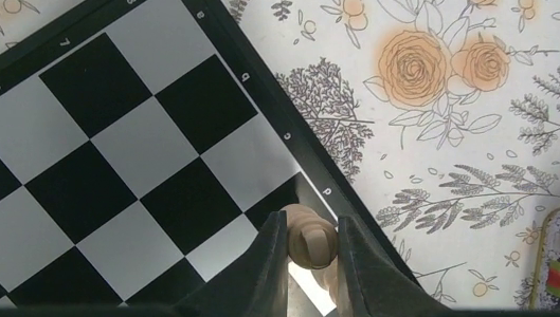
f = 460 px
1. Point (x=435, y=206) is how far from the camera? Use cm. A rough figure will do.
Its depth is about 23 cm.
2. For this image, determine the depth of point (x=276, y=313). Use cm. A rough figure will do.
I'd say 8 cm.
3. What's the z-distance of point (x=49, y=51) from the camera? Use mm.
It's roughly 191 mm from the lens.
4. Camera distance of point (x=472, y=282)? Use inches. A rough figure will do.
9 in, roughly.
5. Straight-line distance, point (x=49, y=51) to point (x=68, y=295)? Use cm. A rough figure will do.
Estimated: 10 cm.
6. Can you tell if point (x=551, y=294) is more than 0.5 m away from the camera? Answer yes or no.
No.
